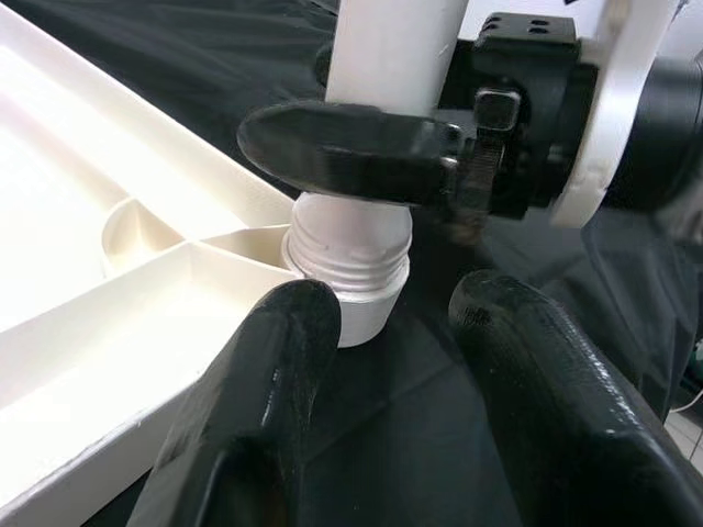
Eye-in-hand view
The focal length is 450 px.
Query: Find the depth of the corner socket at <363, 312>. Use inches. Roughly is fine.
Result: 7
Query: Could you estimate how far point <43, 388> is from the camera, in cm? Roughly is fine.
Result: 14
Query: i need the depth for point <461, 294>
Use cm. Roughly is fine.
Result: 9
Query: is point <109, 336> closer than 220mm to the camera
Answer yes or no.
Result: Yes
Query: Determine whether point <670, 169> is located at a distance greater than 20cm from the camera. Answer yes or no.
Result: No
